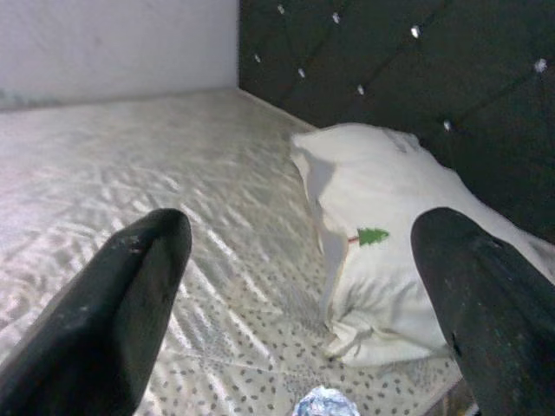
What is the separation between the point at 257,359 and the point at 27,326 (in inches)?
12.73

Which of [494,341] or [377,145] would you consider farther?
[377,145]

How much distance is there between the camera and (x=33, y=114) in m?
1.090

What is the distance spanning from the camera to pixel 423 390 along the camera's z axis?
0.458 metres

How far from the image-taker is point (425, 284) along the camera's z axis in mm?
100

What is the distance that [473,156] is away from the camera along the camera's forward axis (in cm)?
82.8

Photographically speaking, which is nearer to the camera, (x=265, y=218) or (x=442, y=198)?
(x=442, y=198)

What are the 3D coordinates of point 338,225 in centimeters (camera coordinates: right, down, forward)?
(9.5, 2.6, 56.6)

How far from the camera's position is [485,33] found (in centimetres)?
73.5

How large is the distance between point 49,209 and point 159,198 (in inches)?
8.41

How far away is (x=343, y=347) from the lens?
47.6 cm

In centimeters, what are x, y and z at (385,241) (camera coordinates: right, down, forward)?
(15.1, 4.6, 50.1)

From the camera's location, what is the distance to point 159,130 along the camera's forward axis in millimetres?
1076

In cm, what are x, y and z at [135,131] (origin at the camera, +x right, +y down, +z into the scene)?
(-43.5, -23.6, 105.2)

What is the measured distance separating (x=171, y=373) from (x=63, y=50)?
113.0 centimetres

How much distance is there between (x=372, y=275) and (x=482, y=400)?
16.32 inches

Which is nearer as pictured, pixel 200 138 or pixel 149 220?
pixel 149 220

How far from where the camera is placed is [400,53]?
0.896 m

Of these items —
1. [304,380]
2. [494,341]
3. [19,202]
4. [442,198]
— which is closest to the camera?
[494,341]

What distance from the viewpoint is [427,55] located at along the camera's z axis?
84.1cm

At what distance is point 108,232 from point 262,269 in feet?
0.990

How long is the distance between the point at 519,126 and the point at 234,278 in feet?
2.198

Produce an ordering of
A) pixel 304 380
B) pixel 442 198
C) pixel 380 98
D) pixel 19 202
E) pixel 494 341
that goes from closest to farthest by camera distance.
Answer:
1. pixel 494 341
2. pixel 304 380
3. pixel 442 198
4. pixel 19 202
5. pixel 380 98
